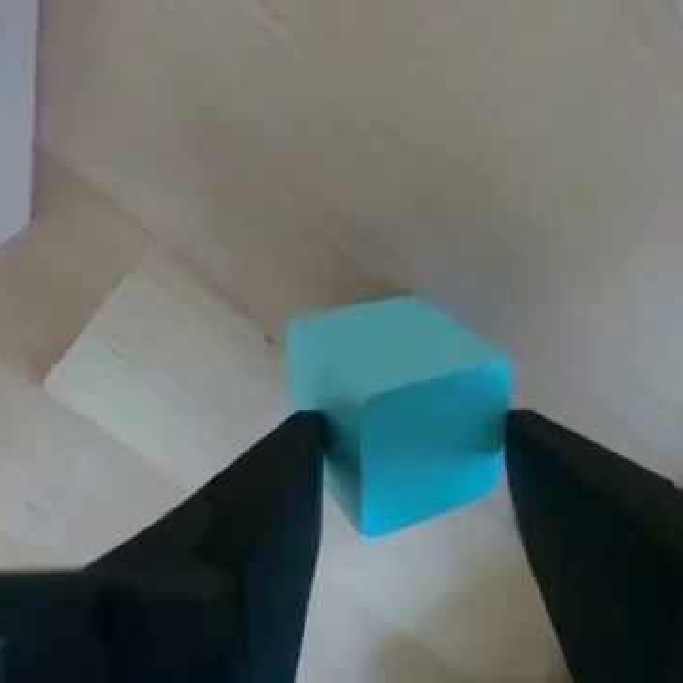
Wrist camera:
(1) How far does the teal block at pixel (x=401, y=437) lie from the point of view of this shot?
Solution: Somewhere near 100 mm.
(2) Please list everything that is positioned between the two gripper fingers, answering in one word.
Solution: Cube
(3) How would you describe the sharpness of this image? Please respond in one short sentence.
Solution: The image is somewhat soft and slightly blurry.
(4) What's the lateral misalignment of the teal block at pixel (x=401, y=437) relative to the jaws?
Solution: For the teal block at pixel (x=401, y=437): 3 mm left.
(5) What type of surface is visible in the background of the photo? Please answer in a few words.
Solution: A light wooden surface
